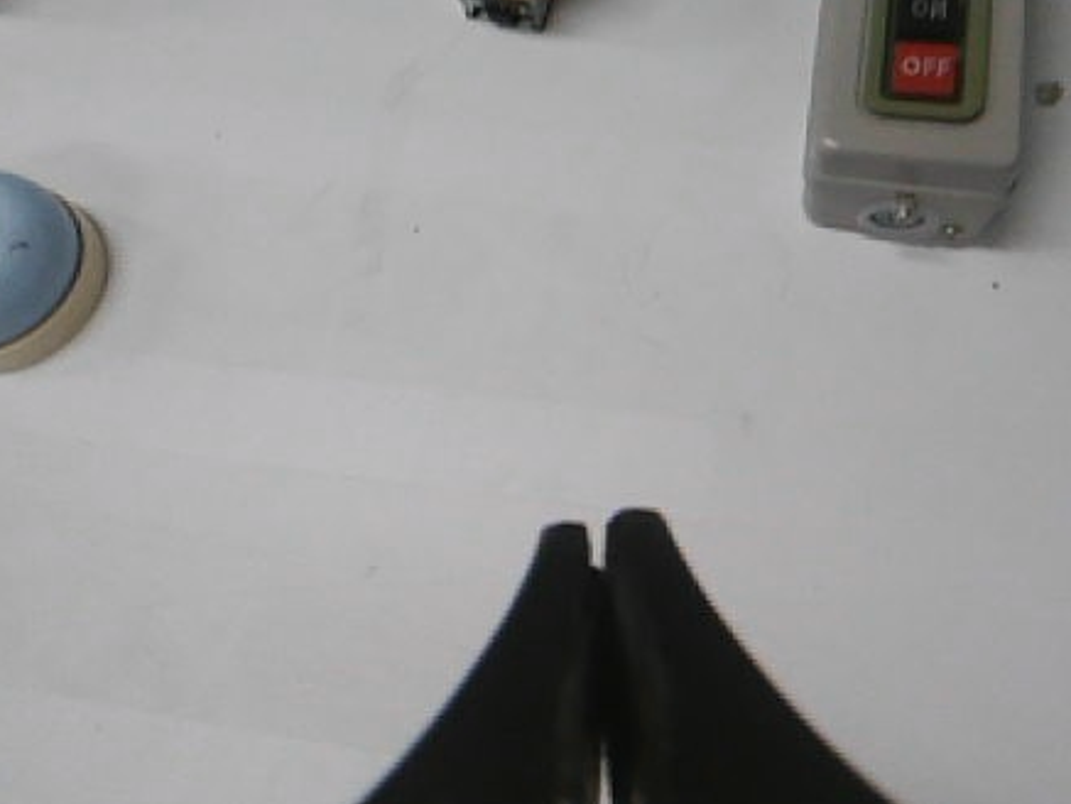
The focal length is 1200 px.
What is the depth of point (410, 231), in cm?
38.9
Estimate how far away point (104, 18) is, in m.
0.43
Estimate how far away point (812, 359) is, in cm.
36.2
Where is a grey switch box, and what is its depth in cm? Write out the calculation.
Pixel: (920, 64)
Edge pixels: (818, 57), (1023, 74)
Size in pixels = sqrt((1023 - 818)^2 + (74 - 57)^2) = 206 px
True size ≈ 5.7 cm
Depth = focal length * true size / size in pixels = 1200 * 5.7 / 206 = 33.2 cm
